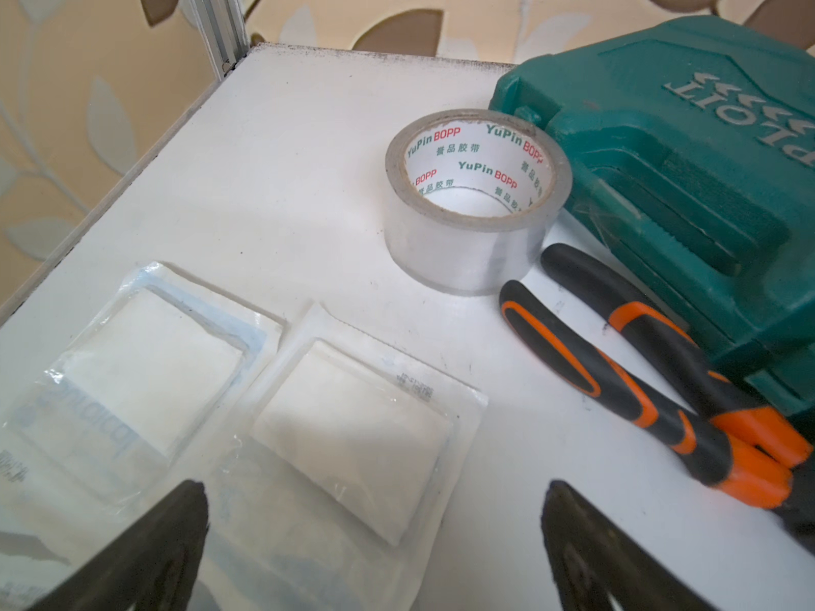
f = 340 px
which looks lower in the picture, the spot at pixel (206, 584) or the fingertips In the picture, the spot at pixel (206, 584) appears lower than the fingertips.
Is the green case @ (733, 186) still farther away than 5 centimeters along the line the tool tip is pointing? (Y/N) Y
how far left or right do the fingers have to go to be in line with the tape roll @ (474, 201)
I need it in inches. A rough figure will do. That's 3 inches to the right.
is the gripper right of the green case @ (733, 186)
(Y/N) N
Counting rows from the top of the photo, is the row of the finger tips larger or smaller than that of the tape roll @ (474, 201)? The row number is larger for the finger tips.
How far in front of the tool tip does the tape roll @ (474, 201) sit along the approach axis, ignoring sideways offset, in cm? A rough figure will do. 17 centimeters or so.
